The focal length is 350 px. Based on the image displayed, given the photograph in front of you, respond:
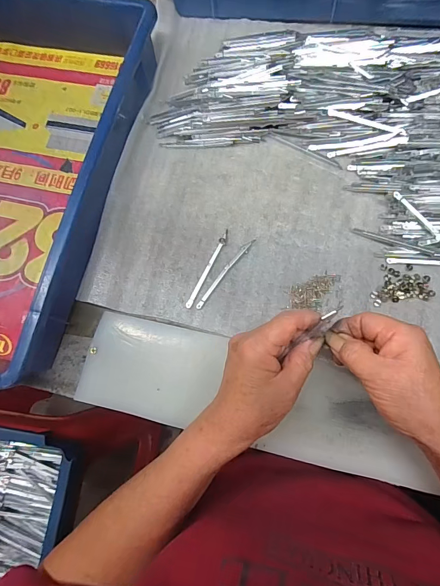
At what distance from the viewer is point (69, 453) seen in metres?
0.439

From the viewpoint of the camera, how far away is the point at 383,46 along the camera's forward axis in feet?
1.256

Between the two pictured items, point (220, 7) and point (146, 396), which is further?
point (220, 7)

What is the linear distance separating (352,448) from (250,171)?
302 millimetres

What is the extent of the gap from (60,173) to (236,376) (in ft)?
1.072

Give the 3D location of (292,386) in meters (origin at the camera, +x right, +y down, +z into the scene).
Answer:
(0.054, 0.069, 0.261)

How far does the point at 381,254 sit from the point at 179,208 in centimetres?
22.3

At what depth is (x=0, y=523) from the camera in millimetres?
447

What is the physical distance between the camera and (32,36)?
0.444 meters

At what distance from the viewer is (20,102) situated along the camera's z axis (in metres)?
0.438

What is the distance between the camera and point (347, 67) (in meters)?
0.371

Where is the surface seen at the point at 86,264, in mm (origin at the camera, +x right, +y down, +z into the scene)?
(-146, -31, 382)

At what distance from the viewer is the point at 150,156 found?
16.27 inches

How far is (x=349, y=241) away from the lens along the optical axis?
1.211 ft

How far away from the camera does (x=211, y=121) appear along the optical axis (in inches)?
15.65

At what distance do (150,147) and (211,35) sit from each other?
17.7cm

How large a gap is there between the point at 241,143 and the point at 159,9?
0.680ft

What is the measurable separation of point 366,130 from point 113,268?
31.1cm

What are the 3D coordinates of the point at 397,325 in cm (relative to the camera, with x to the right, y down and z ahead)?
(13.0, 2.3, 25.5)

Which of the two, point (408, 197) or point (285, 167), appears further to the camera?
point (285, 167)
